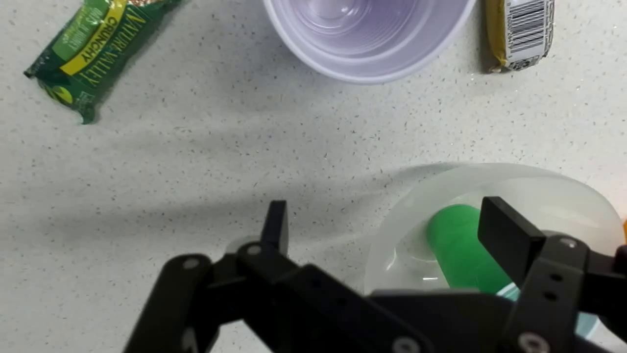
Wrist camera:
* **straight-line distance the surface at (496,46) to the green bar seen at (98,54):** 28.1 cm
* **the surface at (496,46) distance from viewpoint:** 27.0 cm
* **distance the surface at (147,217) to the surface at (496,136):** 31.2 cm
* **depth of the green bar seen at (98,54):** 23.6 cm
